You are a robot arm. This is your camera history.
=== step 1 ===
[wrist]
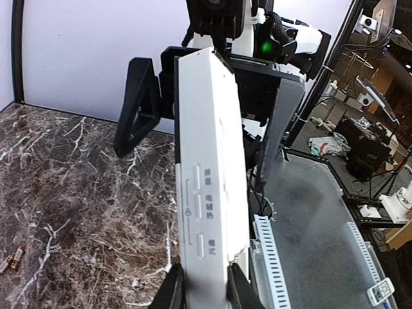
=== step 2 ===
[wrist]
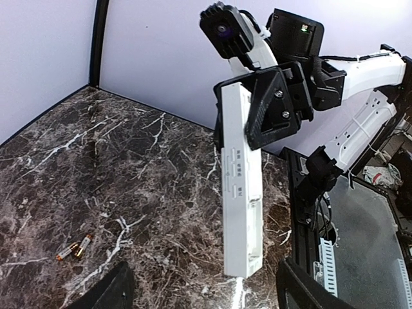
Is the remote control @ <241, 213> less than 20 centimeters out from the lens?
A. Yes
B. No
A
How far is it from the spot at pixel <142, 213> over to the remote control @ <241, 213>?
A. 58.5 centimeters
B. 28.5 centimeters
B
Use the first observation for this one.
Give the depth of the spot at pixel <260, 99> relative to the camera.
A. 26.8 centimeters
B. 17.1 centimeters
B
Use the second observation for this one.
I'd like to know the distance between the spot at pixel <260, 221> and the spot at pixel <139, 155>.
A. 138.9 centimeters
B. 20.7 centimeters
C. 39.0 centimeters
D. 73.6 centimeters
C
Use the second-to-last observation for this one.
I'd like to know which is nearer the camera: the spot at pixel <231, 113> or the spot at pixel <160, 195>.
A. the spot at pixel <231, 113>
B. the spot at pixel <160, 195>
A
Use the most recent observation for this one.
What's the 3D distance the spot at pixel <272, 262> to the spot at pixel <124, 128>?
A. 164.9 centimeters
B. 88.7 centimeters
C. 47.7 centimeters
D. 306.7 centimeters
C
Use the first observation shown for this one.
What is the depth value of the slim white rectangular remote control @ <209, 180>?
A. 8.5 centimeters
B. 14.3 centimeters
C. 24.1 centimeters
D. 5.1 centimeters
A
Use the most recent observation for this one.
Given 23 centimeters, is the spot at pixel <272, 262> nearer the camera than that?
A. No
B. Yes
A
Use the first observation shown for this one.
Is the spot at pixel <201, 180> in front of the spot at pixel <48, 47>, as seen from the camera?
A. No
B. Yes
B
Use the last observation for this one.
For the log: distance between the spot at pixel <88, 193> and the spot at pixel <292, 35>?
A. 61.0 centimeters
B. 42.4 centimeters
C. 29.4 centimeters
B
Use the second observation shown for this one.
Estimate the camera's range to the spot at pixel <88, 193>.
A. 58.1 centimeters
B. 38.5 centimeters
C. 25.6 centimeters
B
